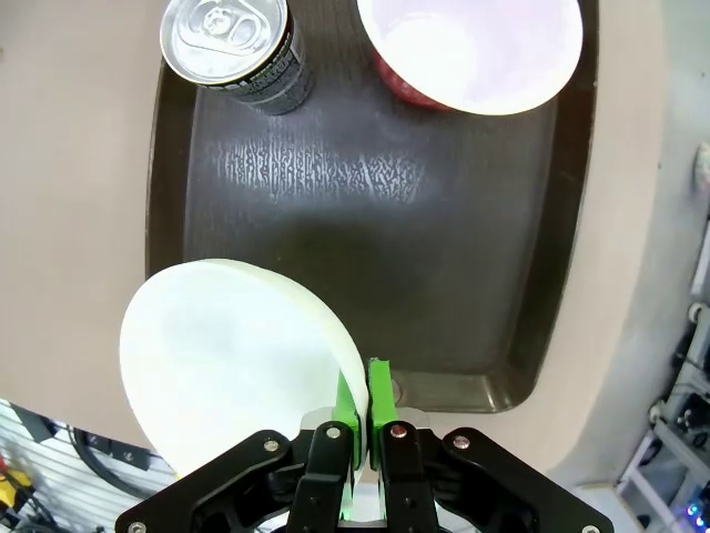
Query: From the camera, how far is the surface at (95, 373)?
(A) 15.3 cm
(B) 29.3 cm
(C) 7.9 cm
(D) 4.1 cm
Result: B
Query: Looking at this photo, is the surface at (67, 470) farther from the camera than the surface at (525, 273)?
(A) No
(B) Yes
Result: B
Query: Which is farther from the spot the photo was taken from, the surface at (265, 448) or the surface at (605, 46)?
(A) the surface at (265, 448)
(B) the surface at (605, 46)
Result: B
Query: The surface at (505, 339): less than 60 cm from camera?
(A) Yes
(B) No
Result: A
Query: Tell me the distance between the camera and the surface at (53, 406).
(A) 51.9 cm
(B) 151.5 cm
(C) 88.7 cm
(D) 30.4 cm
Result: D
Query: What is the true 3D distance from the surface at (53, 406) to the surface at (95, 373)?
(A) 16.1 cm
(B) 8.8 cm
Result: B
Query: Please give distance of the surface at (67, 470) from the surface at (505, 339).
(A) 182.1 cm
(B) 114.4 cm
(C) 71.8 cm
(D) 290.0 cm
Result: C
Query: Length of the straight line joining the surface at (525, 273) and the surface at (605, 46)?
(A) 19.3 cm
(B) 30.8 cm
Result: A
